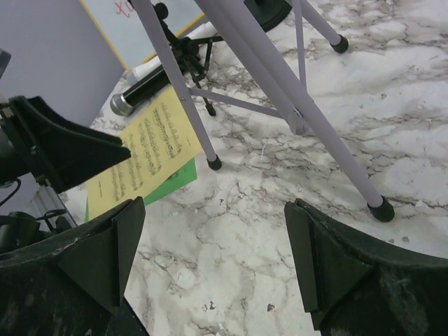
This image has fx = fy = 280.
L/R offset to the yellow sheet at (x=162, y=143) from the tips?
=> Left by 0.113 meters.
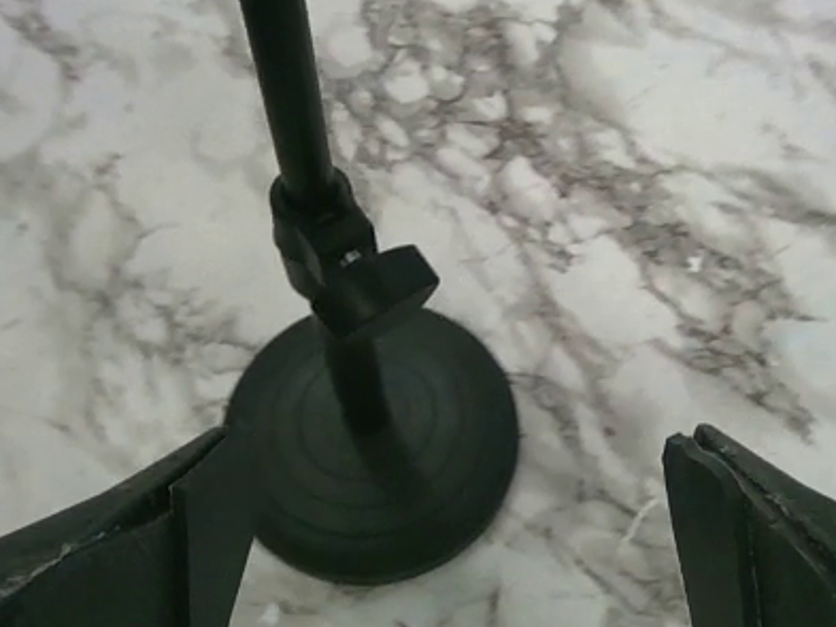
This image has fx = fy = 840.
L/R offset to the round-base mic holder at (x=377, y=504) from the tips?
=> Left by 0.037 meters.
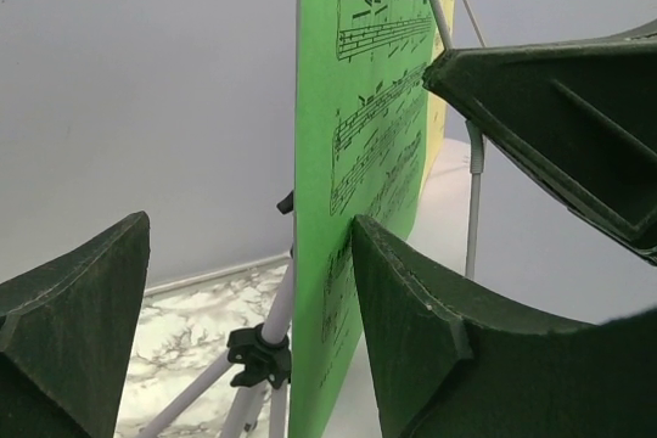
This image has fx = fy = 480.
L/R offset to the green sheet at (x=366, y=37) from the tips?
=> Right by 0.036 meters.
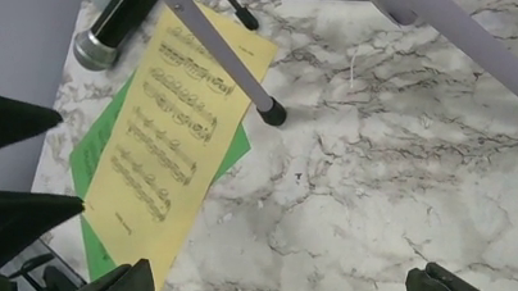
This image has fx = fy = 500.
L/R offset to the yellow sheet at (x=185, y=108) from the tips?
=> Left by 0.113 meters.
